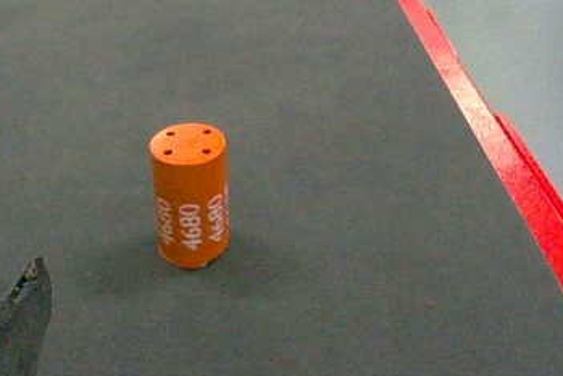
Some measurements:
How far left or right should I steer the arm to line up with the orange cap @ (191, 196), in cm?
Left: 5.0 cm
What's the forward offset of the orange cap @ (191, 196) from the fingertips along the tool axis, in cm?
About 22.3 cm
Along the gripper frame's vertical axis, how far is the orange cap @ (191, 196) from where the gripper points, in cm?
Down: 16.5 cm
